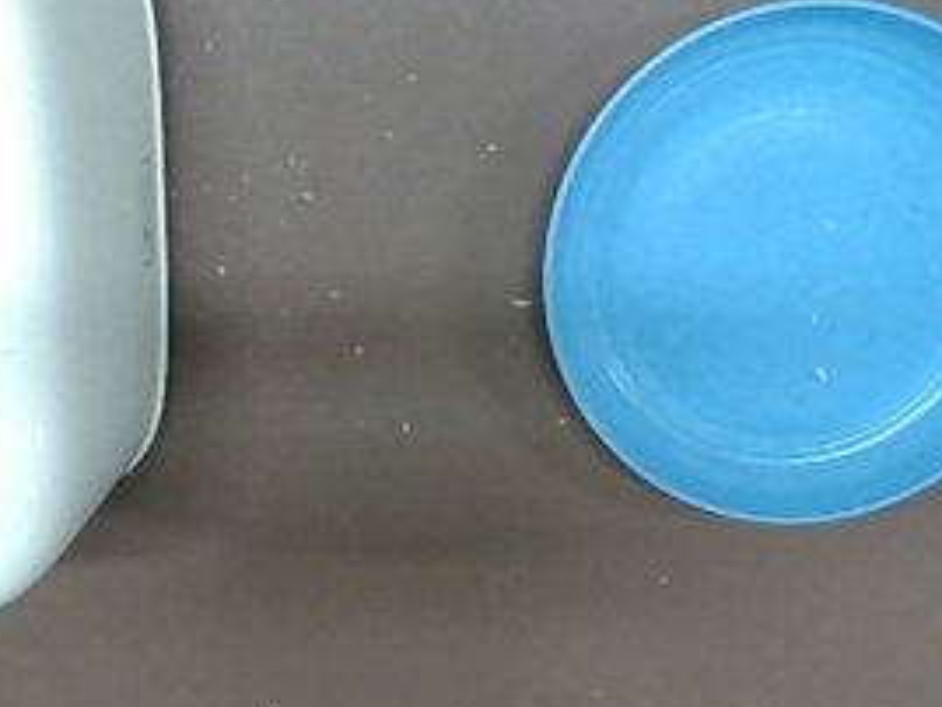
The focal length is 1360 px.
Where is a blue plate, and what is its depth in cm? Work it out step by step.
Position in the image: (814, 218)
Opposite edges: (695, 33), (922, 487)
Size in pixels = sqrt((922 - 695)^2 + (487 - 33)^2) = 508 px
Physical size: about 19.6 cm
Distance = focal length * physical size / size in pixels = 1360 * 19.6 / 508 = 52.5 cm
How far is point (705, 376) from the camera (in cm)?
53.0
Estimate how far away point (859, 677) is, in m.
0.574
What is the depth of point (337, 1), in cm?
49.8
